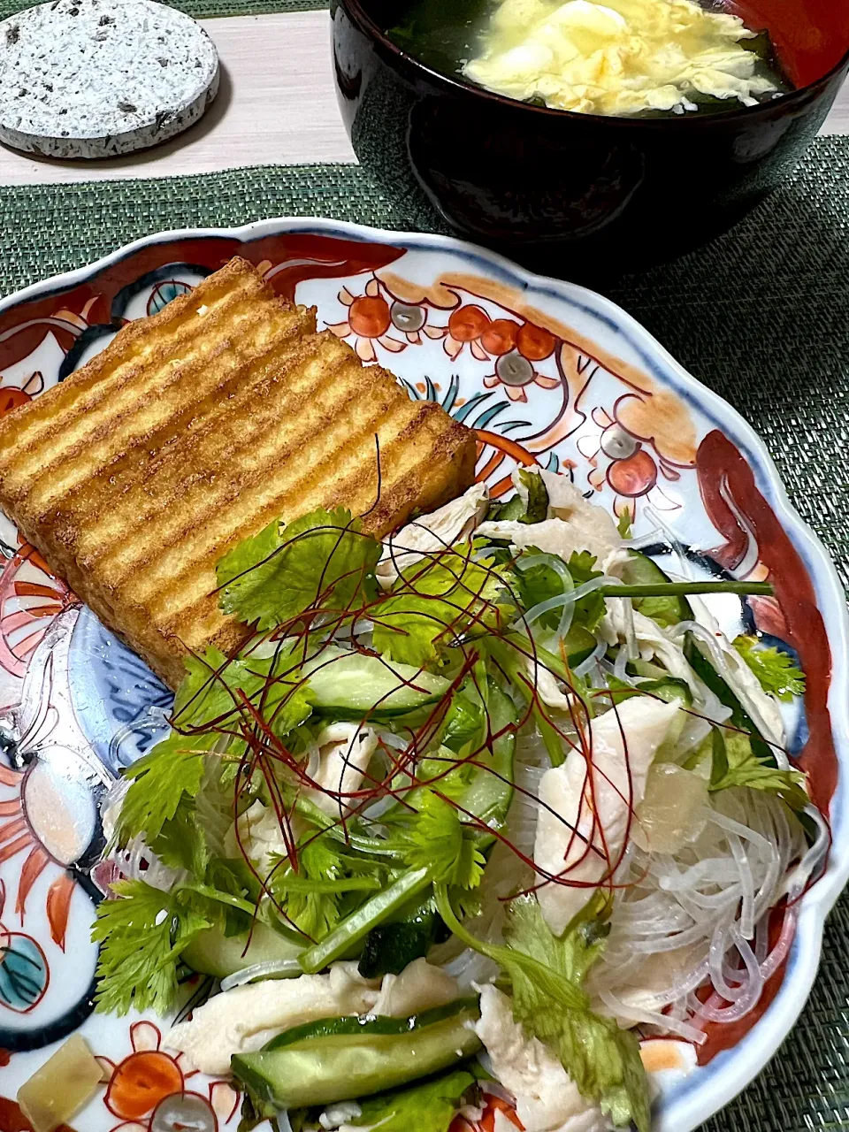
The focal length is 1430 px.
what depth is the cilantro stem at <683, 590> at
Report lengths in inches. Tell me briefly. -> The cilantro stem at <683, 590> sits about 13.6 in away.
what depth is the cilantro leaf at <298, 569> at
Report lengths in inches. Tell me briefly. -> The cilantro leaf at <298, 569> sits about 13.7 in away.
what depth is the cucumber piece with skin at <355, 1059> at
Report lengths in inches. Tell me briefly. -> The cucumber piece with skin at <355, 1059> sits about 11.9 in away.
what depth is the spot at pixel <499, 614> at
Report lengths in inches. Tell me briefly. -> The spot at pixel <499, 614> sits about 13.4 in away.
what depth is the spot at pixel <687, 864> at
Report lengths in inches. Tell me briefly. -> The spot at pixel <687, 864> sits about 12.8 in away.
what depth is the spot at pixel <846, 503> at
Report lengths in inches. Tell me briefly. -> The spot at pixel <846, 503> sits about 16.5 in away.
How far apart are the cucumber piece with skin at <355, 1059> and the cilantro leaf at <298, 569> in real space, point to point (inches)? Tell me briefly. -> Straight line: 4.5 in.
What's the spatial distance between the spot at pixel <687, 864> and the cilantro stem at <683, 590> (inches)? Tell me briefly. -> Roughly 2.6 in.
